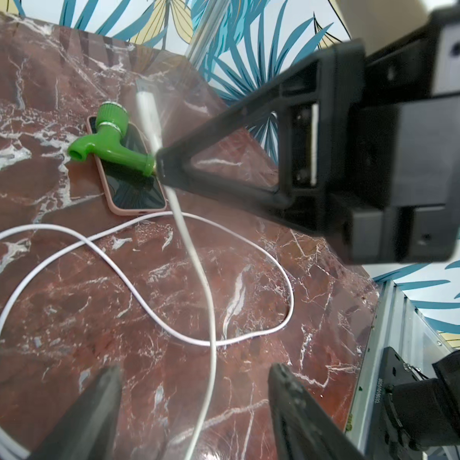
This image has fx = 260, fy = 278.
**Question:** The green nozzle at (x=103, y=142): left or right of the hand?
**Answer:** left

**Question:** Sideways distance, fingertips to the pink-cased phone at (x=115, y=208)? A rough figure will do.
**Answer:** left 87 mm

**Question:** Tell me how much farther the gripper must advance to line up with the pink-cased phone at (x=115, y=208). A rough figure will do.
**Answer:** about 207 mm

**Question:** How far is the green nozzle at (x=103, y=142) beyond where the jaws currently end, along the gripper axis? A rough figure will do.
**Answer:** about 252 mm

**Question:** Up-down offset from the TCP line to the green nozzle at (x=103, y=142), per the wrist camera? A rough figure will do.
**Answer:** up 35 mm

